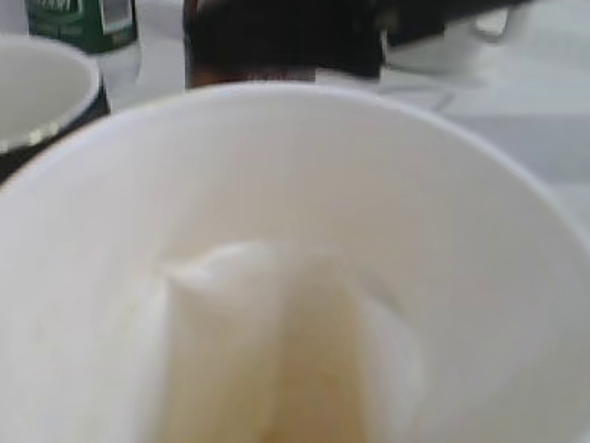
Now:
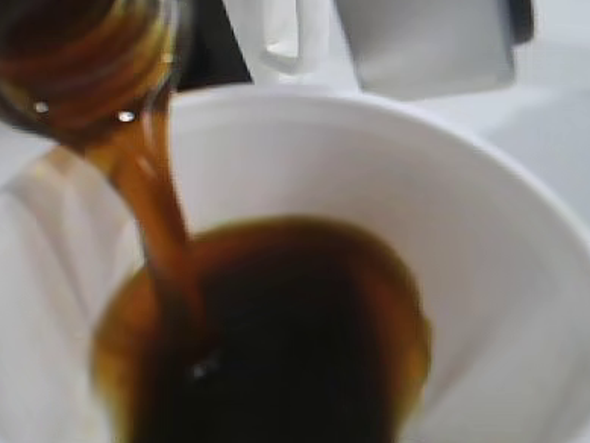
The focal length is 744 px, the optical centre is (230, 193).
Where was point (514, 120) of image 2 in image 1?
out of view
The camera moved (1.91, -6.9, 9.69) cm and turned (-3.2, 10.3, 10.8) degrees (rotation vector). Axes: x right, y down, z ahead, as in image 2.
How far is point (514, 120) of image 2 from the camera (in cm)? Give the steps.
Match in image 1: out of view, so can't triangulate
Depth by eye: about 30.7 cm
